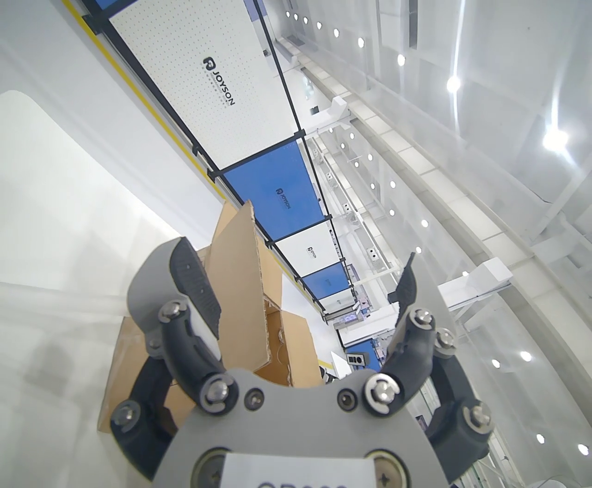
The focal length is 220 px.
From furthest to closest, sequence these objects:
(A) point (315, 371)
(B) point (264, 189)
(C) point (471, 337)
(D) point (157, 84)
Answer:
(C) point (471, 337) → (B) point (264, 189) → (D) point (157, 84) → (A) point (315, 371)

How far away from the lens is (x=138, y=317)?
0.079m

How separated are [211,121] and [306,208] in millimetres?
1655

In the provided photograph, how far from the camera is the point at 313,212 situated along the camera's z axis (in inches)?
133.80

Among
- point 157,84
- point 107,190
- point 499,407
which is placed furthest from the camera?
point 499,407

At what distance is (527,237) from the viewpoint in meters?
4.119

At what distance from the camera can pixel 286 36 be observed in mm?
7991

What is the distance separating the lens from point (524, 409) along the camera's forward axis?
4.427 meters

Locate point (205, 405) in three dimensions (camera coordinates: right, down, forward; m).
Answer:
(-0.025, 0.042, 0.056)

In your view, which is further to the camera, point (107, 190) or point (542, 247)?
point (542, 247)

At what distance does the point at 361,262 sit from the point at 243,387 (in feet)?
23.616

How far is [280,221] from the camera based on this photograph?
11.136ft

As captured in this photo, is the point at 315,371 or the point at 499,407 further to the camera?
the point at 499,407

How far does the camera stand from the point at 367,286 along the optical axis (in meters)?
6.750

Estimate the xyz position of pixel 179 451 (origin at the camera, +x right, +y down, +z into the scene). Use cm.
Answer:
(-3.0, 5.1, 5.0)

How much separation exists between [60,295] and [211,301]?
324 millimetres

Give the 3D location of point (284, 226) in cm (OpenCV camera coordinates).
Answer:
(-25.6, -28.7, 349.2)

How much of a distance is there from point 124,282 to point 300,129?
2438 millimetres

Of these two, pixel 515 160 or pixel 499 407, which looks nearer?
pixel 515 160

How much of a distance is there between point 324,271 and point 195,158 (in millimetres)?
3223

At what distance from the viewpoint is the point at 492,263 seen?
13.720 ft

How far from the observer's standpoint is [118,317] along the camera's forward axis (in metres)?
0.339

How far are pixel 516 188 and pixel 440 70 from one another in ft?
9.284
